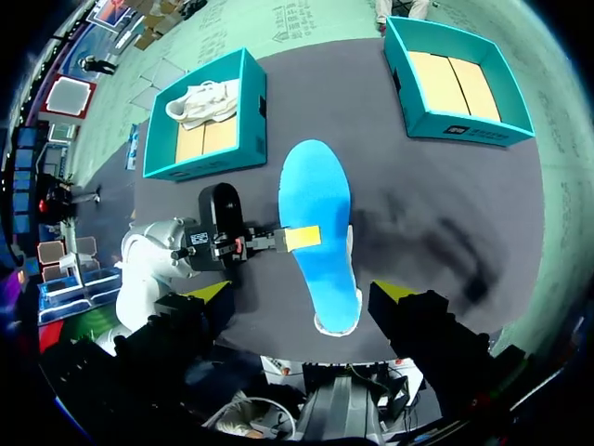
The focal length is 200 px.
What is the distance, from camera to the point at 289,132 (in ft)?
1.562

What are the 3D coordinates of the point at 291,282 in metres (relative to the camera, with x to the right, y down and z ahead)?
(-0.024, 0.180, 0.489)

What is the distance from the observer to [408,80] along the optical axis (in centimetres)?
29.7

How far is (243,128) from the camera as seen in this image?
374 mm

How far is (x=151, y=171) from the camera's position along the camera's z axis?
1.564ft

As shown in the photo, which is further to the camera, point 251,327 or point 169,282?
point 251,327

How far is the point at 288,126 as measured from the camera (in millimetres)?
476

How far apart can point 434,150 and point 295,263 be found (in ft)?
1.491

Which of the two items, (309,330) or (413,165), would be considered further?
(309,330)

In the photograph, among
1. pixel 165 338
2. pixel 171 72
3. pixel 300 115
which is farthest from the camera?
pixel 171 72

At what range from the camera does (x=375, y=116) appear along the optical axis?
0.419 m

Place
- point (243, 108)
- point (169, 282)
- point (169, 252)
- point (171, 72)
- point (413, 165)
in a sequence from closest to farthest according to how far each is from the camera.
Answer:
point (169, 252) < point (169, 282) < point (243, 108) < point (413, 165) < point (171, 72)

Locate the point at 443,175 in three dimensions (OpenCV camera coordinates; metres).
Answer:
(0.347, -0.094, 0.383)

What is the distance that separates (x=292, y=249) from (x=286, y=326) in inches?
15.39

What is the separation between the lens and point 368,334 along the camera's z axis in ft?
1.447

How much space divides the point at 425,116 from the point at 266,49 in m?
1.799

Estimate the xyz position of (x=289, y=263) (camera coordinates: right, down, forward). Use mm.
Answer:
(-31, 126, 489)

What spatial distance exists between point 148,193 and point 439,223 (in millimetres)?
1010

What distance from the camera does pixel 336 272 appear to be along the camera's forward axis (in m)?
0.230

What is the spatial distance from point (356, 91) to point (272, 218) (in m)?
0.401

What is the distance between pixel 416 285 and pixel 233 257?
0.433 m

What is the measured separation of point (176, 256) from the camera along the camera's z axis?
19.6cm

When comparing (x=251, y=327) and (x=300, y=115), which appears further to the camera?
(x=251, y=327)
